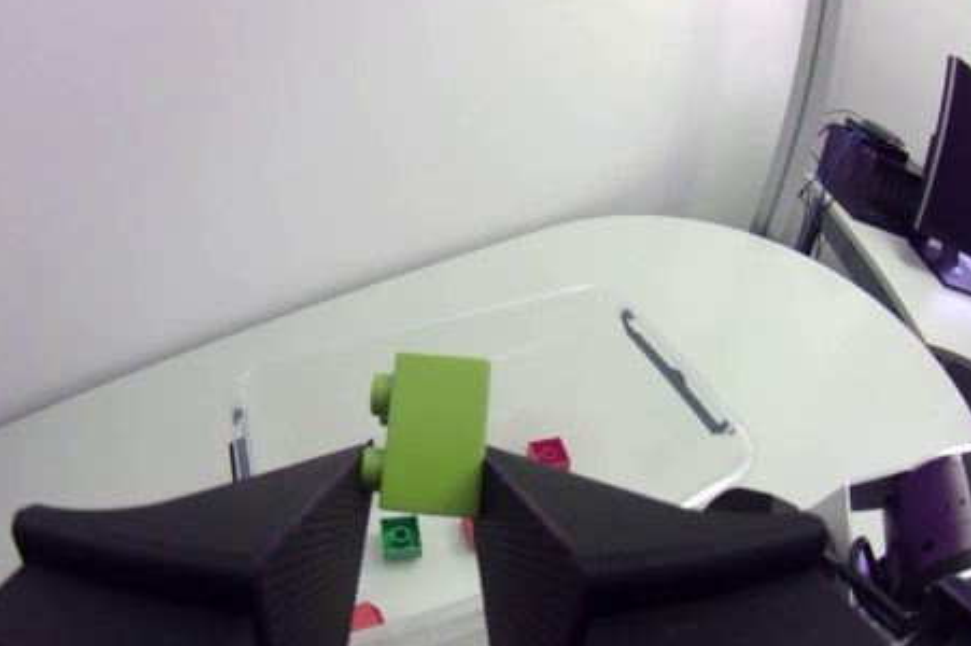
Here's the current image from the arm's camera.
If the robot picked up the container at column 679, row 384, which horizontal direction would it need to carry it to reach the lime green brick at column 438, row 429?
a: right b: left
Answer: b
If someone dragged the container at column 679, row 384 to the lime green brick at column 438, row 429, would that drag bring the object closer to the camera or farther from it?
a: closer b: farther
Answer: a
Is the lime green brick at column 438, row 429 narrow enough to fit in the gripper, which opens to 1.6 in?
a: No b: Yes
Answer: b
